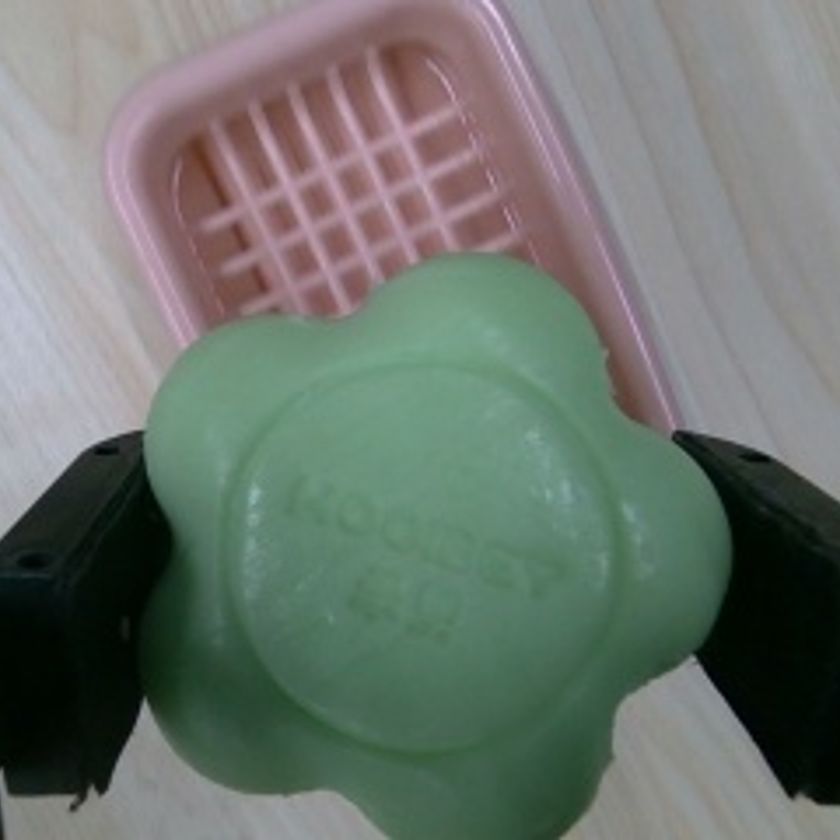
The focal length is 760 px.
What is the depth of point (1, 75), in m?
0.171
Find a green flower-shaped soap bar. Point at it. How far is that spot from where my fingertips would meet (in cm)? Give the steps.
Where the fingertips would meet: at (401, 478), depth ~ 11.2 cm
Green flower-shaped soap bar: at (449, 568), depth ~ 7.1 cm
Forward = object depth - fingertip depth = 7.1 - 11.2 = -4.1 cm
Right of the fingertips ~ 0.1 cm
Down from the fingertips ~ 0.5 cm
Distance = sqrt(forward**2 + right**2 + down**2) = sqrt((-4.1)**2 + 0.1**2 + 0.5**2) = 4.1 cm
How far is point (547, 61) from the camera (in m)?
0.174
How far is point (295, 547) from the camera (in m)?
0.073
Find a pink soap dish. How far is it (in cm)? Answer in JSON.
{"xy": [341, 148], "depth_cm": 16.3}
